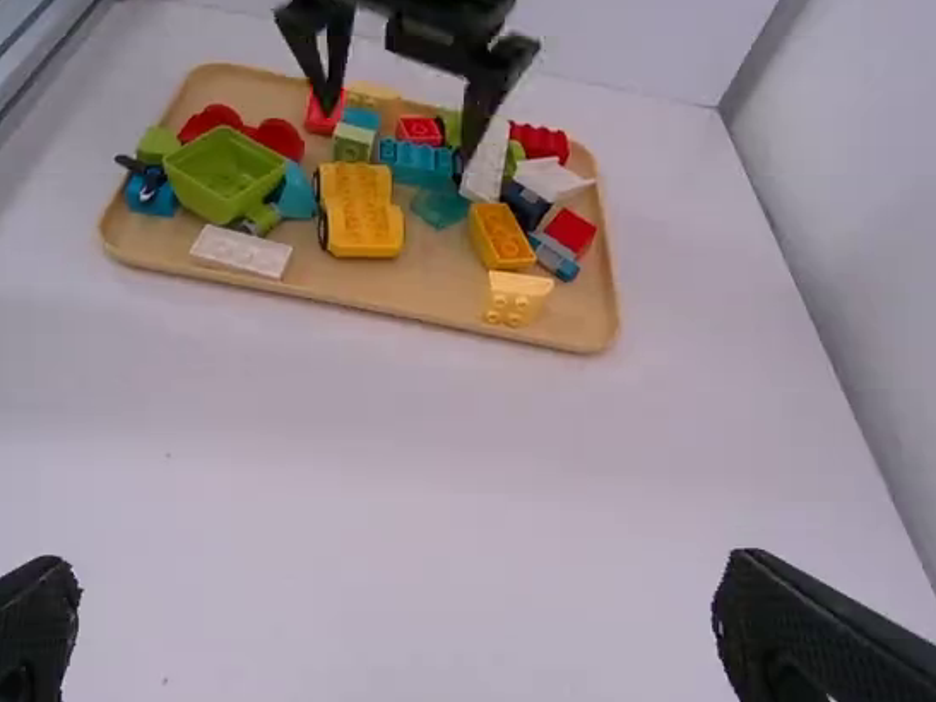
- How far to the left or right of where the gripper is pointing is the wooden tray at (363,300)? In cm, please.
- left 2.6 cm
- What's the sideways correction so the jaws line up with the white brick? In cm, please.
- left 11.0 cm
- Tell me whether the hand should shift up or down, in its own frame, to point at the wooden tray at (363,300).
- down
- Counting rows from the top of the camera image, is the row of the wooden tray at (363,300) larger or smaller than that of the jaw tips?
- smaller
